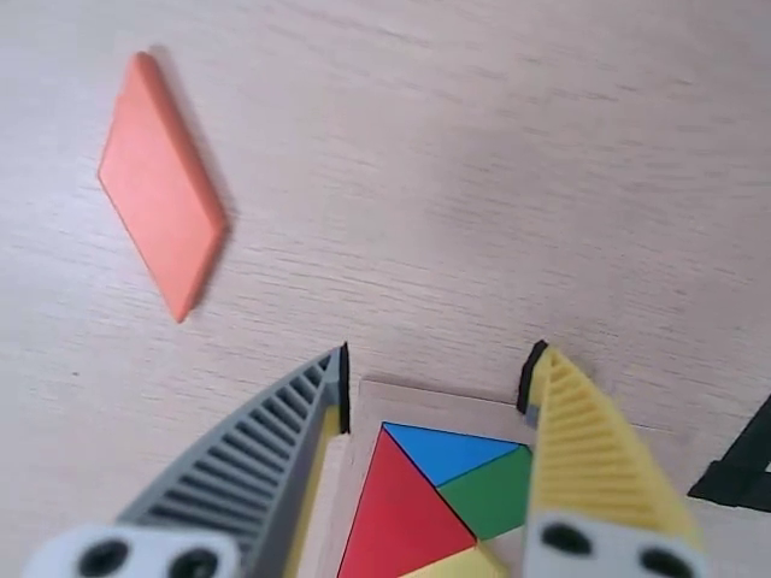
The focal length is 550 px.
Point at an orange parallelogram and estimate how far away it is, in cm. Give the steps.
Position in the image: (162, 205)
Opposite edges: (114, 208), (204, 166)
Size in the image = √((204 − 114)² + (208 − 166)²) = 99 px
True size ≈ 2.7 cm
Depth = focal length × true size ÷ size in the image = 550 × 2.7 ÷ 99 = 15.0 cm
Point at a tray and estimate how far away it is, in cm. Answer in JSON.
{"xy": [434, 407], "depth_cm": 18.5}
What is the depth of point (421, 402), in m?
0.18
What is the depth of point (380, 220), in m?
0.15
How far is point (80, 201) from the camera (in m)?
0.15
